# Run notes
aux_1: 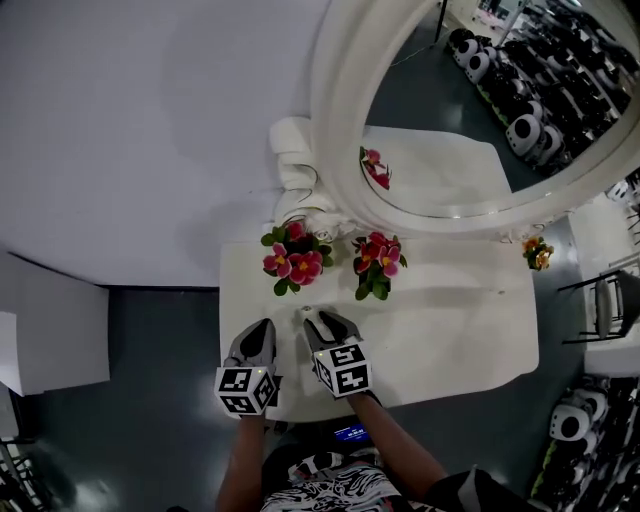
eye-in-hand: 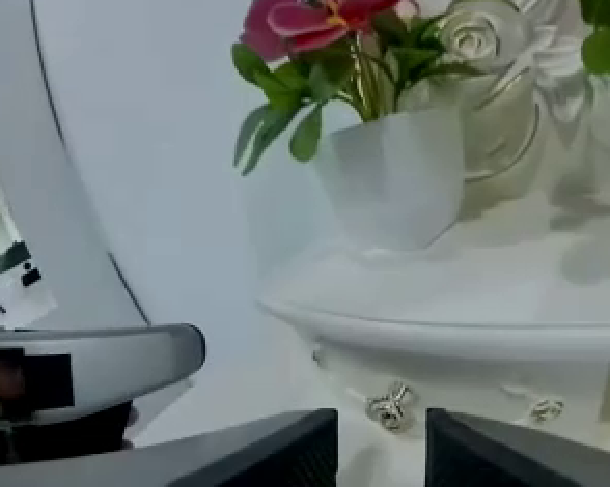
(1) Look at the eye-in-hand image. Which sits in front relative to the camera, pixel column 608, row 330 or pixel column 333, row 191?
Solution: pixel column 608, row 330
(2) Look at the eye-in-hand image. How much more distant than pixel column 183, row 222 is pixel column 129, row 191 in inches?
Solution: It's 4.6 inches farther away.
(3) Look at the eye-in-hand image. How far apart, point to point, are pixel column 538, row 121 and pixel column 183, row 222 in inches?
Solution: Looks like 21.2 inches.
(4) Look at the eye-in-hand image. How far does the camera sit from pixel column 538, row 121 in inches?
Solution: The depth is 5.5 inches.
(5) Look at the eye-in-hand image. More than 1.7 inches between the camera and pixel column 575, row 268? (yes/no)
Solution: Yes
